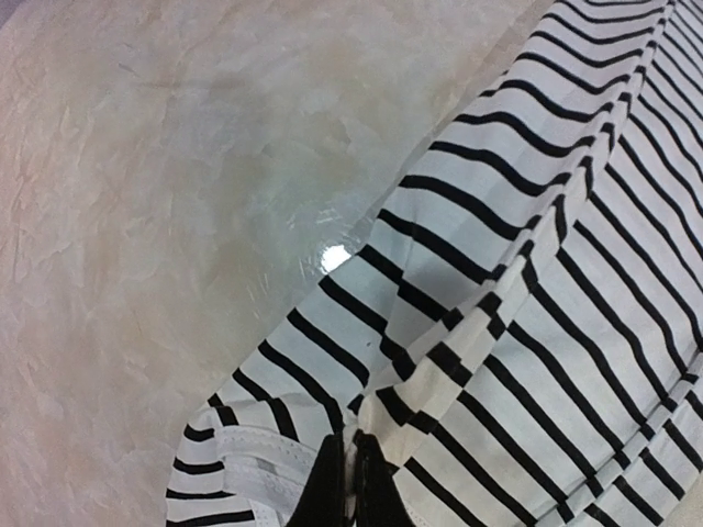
Find the distance between the spot at (383, 374) and the camera. Use m. A rough figure will do. Digits only.
Answer: 0.13
How far away from the viewer does the spot at (551, 414) sit? Use m. A rough figure will do. Digits only.
Answer: 0.14
Say whether the spot at (70, 292) sits closer to the lens than the spot at (255, 424) does. Reply YES or NO.
Answer: NO
How far off is the spot at (550, 406) from whoever took this picture? Use m. A rough figure will do. Digits only.
Answer: 0.14
How far does the spot at (419, 237) lie from the point of view of this shot? Use m. A rough figure will do. Digits only.
Answer: 0.15
